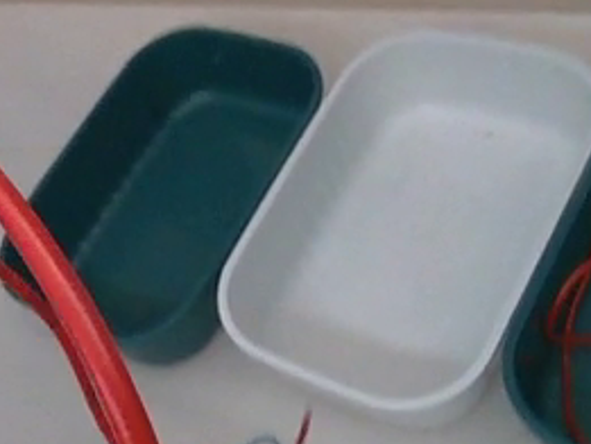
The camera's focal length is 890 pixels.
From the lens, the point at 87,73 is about 76.2 cm away.
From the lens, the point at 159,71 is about 67.1 cm away.
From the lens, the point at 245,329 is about 52.9 cm away.
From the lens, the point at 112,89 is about 64.5 cm away.
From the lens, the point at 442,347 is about 53.7 cm away.
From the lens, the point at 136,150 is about 67.9 cm away.
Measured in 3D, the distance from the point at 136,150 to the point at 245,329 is 21.2 cm.
